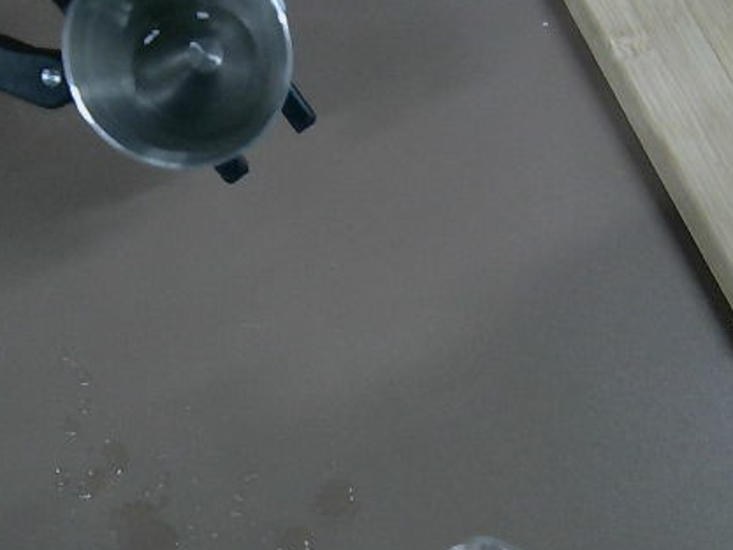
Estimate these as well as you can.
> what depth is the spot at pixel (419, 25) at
That's 37.5 centimeters.
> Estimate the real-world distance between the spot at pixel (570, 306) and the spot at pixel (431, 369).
About 6.5 centimeters apart.
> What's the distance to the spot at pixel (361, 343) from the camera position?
Around 34.1 centimeters.
